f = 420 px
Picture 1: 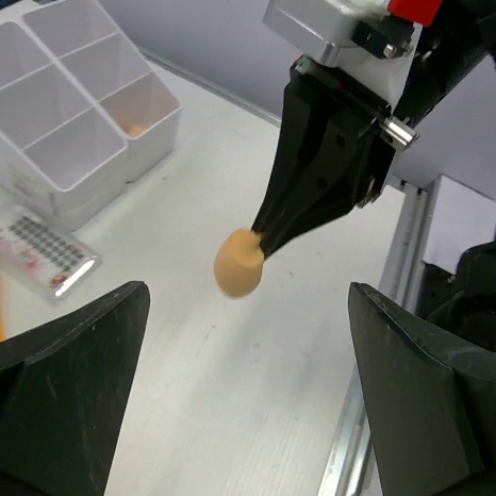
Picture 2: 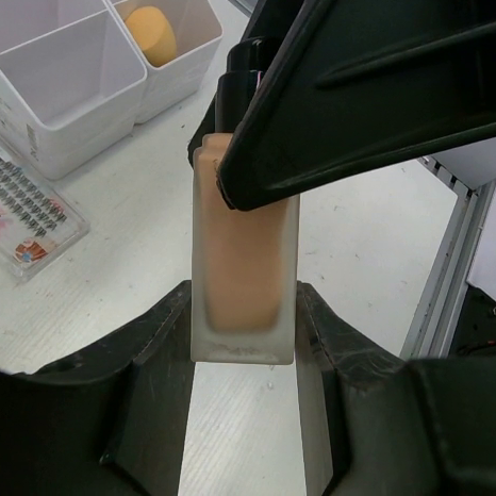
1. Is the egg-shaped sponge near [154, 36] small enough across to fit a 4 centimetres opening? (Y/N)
Y.
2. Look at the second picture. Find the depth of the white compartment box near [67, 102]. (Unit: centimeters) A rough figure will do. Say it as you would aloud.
Thirty-five centimetres.
